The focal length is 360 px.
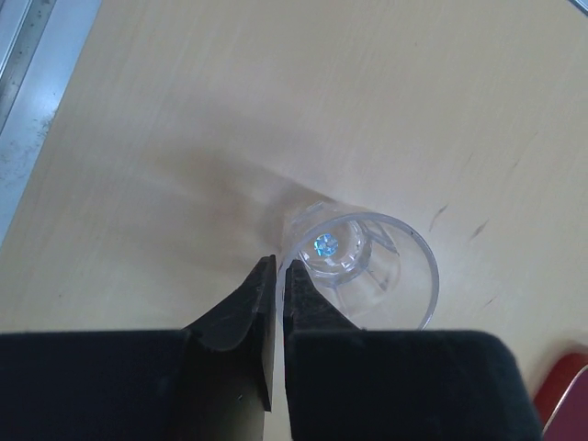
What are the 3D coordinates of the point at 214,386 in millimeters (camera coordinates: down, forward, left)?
(23, 50, 12)

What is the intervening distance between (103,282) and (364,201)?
0.15 m

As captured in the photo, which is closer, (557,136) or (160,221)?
(160,221)

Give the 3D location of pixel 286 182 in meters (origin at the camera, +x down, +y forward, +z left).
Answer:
(-0.024, 0.199, 0.006)

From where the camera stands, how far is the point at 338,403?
30mm

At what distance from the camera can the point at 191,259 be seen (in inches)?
7.62

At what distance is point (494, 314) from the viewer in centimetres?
25.0

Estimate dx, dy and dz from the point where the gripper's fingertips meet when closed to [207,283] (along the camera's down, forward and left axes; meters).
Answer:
(0.015, 0.048, 0.043)

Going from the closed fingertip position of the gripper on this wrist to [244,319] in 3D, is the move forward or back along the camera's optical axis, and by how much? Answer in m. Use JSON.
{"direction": "back", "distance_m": 0.066}

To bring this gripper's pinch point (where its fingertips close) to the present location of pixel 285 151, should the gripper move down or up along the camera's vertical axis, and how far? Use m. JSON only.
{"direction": "up", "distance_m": 0.057}

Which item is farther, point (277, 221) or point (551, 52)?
point (551, 52)

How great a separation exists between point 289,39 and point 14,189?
156mm

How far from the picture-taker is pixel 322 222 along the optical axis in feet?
0.68

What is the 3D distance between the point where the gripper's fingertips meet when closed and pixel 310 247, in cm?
5.9

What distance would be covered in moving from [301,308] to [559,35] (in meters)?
0.26

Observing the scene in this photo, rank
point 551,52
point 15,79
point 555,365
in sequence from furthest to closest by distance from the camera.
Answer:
point 555,365
point 551,52
point 15,79

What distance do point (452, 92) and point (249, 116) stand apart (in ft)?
0.41

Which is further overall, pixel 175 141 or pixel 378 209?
pixel 378 209

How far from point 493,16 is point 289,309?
0.23 metres

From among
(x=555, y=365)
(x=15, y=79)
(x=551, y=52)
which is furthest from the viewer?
(x=555, y=365)

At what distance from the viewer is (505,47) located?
0.22 metres

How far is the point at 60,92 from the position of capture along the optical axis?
0.17 metres

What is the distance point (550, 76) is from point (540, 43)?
0.87 inches

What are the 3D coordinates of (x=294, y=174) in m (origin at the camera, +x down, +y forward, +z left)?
(-0.029, 0.200, 0.001)

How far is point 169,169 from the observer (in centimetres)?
18.4

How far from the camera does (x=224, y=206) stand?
0.19 m

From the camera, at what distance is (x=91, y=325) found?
0.19m
